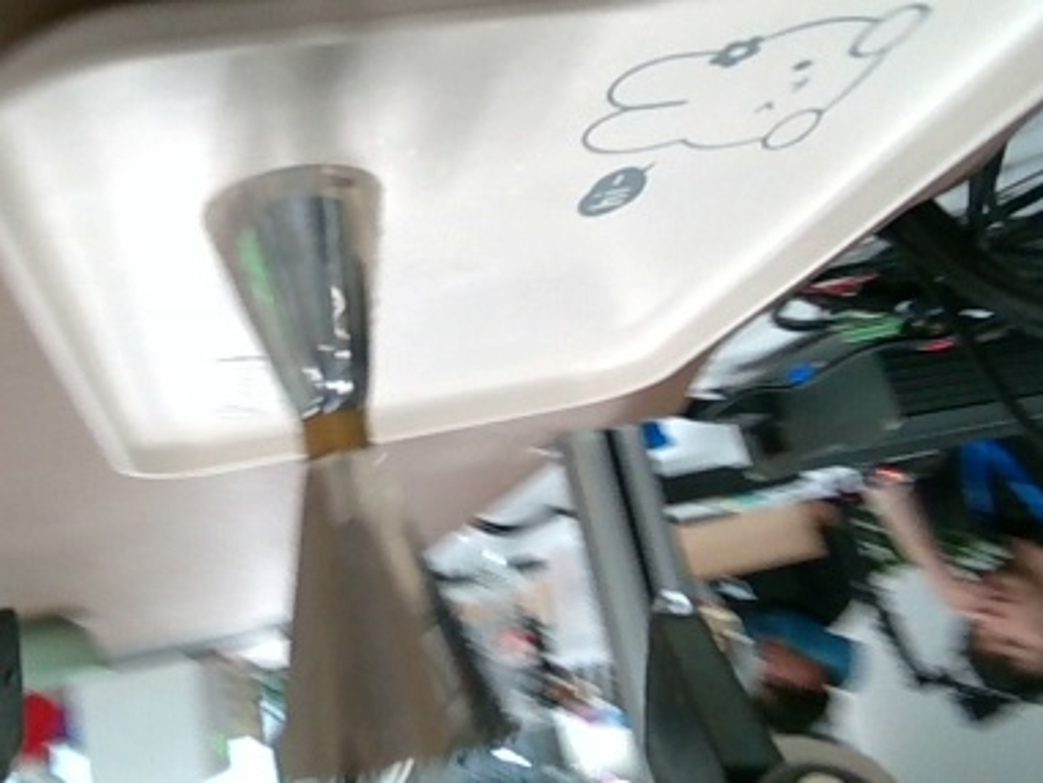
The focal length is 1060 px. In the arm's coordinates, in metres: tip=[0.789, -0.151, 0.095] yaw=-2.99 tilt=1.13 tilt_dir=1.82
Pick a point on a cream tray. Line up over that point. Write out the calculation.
Cream tray: at (472, 154)
Where the gripper would land: (333, 675)
Offset right in the image ≈ 0.049 m
Offset up in the image ≈ -0.033 m (measured parallel to the ground, though from here the point appears above the landing spot)
Image right, in the arm's axes = (cos(yaw), sin(yaw)) = (cos(-2.99), sin(-2.99)) = (-0.989, -0.151)
Image up, in the arm's axes = (-sin(yaw), cos(yaw)) = (0.151, -0.989)
Move = offset right × image right + offset up × image up = 0.049 × (-0.989, -0.151) + (-0.033) × (0.151, -0.989) = (-0.053, 0.025) m
New position = tip + move = (0.789, -0.151) + (-0.053, 0.025) = (0.736, -0.126) m
Length of the move = √((-0.053)² + 0.025²) = 0.059 m
Lined up to begin with (within 0.02 m)? 0.059 ≥ 0.02, so no
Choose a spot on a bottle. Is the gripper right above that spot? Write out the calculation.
Bottle: at (318, 327)
Where the gripper would land: (333, 675)
Offset right in the image ≈ 0.008 m
Offset up in the image ≈ -0.033 m (measured parallel to the ground, though from here the point appears above the landing spot)
Image right, in the arm's axes = (cos(yaw), sin(yaw)) = (cos(-2.99), sin(-2.99)) = (-0.989, -0.151)
Image up, in the arm's axes = (-sin(yaw), cos(yaw)) = (0.151, -0.989)
Move = offset right × image right + offset up × image up = 0.008 × (-0.989, -0.151) + (-0.033) × (0.151, -0.989) = (-0.013, 0.031) m
New position = tip + move = (0.789, -0.151) + (-0.013, 0.031) = (0.776, -0.120) m
Length of the move = √((-0.013)² + 0.031²) = 0.034 m
Lined up (within 0.02 m)? 0.034 ≥ 0.02, so no
